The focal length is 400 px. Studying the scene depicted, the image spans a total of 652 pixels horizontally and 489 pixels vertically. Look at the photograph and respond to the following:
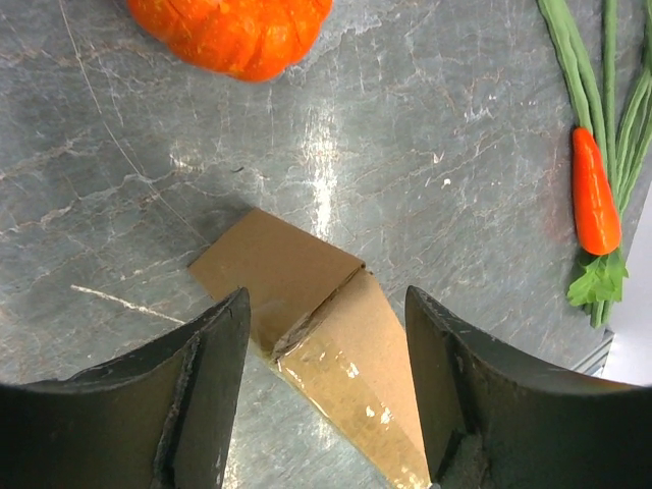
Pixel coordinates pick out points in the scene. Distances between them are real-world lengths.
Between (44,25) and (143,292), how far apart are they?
117 mm

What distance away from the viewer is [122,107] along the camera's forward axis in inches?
6.61

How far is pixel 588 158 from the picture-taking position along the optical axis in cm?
40.5

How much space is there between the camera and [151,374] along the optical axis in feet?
0.234

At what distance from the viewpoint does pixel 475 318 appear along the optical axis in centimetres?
40.7

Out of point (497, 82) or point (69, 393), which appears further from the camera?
point (497, 82)

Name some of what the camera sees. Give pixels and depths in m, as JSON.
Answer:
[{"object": "flat brown cardboard carton", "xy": [280, 265], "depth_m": 0.171}, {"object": "small orange carrot", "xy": [594, 194], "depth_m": 0.428}, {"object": "grey marbled stone counter", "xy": [458, 102], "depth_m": 0.292}, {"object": "orange ribbed fruit", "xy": [234, 36], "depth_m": 0.139}]

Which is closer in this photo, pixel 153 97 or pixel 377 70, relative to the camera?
pixel 153 97

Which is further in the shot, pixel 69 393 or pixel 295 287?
pixel 295 287

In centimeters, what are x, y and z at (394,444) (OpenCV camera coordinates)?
(3.0, 9.6, 19.1)

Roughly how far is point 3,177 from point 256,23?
11.3 centimetres

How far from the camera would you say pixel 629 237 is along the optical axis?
2.064ft

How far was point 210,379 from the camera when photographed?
0.098m

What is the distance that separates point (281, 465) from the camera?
0.982 feet

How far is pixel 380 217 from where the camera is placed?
28.0 cm

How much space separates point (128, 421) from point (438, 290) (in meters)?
0.317

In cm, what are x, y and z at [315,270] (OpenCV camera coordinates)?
(-0.7, 1.0, 16.0)
